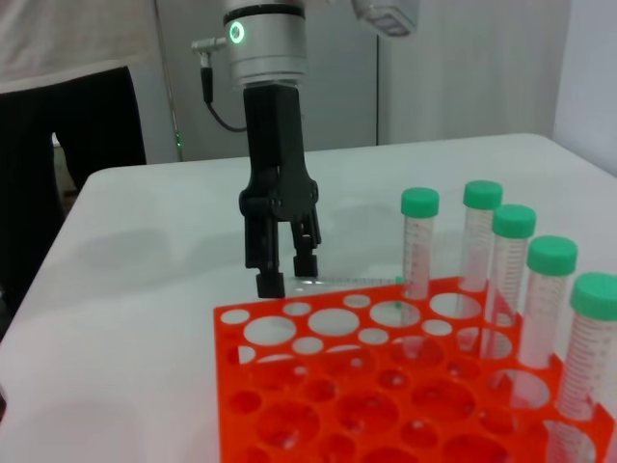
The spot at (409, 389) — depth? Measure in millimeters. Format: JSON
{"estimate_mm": 283}
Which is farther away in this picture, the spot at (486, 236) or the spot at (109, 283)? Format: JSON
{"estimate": "spot at (109, 283)"}
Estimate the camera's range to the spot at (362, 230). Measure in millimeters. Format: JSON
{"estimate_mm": 566}
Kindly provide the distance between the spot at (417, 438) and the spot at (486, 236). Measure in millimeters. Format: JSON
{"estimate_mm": 121}
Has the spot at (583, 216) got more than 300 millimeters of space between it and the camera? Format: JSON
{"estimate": true}
